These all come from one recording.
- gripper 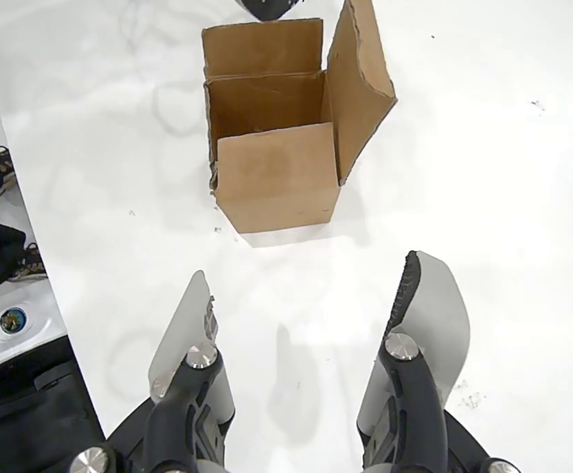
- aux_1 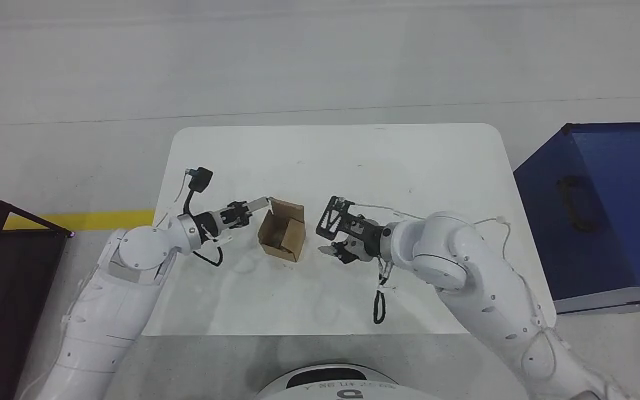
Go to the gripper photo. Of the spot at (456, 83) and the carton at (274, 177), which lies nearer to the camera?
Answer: carton at (274, 177)
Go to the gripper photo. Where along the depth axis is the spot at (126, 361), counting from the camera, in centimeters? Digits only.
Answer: 27
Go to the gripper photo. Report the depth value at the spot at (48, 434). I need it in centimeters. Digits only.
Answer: 57
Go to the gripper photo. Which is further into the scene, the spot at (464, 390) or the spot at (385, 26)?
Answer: spot at (385, 26)
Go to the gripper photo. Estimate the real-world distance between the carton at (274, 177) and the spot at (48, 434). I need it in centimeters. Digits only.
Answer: 66
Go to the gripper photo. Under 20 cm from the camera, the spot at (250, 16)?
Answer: No.
